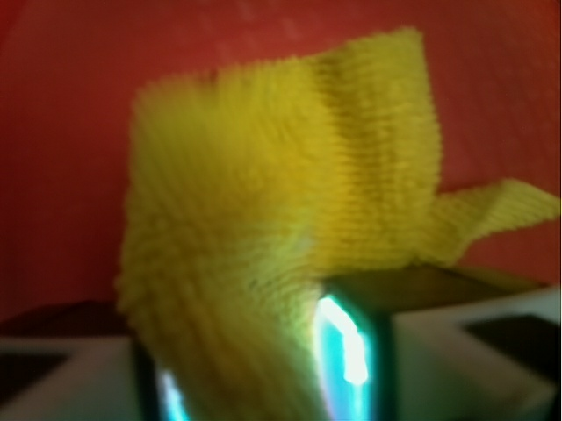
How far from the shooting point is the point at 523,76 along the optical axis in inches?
3.66

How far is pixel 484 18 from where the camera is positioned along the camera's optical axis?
9.1 centimetres

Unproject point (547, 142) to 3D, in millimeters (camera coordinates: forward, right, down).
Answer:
(95, 103, -26)

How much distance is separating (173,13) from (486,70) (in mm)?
105

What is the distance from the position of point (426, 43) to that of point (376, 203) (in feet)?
0.197

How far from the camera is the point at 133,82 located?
83 millimetres

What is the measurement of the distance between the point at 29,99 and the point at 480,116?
14.5 centimetres

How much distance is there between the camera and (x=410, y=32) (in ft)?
0.290

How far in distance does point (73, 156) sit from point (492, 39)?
0.144 meters

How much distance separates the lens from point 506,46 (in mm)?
92

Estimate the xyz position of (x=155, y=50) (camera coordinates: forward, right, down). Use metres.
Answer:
(0.083, -0.033, -0.049)

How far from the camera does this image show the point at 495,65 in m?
0.092

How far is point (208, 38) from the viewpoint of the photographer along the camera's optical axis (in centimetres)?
8.4

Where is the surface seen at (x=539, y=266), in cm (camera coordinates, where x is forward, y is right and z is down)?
(9.6, 10.0, 1.9)

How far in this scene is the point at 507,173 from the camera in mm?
94

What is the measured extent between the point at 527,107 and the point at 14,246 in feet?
0.582

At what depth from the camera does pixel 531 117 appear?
0.308 ft
